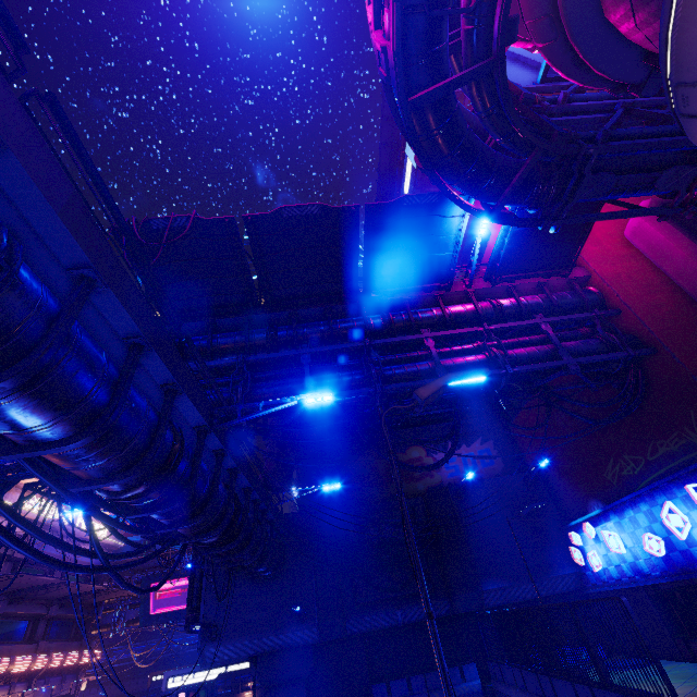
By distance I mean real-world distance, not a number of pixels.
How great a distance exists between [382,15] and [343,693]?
27.1m

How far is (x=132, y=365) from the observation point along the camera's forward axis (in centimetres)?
593

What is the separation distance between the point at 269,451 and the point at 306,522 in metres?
8.82

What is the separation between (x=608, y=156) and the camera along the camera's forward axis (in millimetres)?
10180

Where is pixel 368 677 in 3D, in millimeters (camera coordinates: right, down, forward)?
(1033, 16897, 17875)

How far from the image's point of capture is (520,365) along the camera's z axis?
13727 mm

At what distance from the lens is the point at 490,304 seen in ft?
51.3

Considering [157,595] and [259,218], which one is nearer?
[259,218]

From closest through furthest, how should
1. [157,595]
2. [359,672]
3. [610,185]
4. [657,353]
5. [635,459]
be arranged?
[610,185], [657,353], [635,459], [359,672], [157,595]

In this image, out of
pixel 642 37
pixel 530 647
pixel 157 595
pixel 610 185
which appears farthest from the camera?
pixel 157 595

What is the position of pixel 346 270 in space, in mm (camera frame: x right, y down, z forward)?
(-68, -3247, 14531)

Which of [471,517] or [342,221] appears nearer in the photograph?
[342,221]

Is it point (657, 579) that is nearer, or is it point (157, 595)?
point (657, 579)

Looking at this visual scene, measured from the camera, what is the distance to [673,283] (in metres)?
15.5

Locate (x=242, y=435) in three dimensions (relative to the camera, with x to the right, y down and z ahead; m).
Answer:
(-3.84, 3.13, 12.59)

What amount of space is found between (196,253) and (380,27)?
8.84m

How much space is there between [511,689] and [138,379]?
18.4 metres

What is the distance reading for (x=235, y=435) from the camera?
41.1 feet

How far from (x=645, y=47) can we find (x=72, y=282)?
12.5 m

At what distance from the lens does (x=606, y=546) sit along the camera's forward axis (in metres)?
16.7

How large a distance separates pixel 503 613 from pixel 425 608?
1433 cm

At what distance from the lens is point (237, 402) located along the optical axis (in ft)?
41.5

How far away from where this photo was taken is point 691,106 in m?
5.30
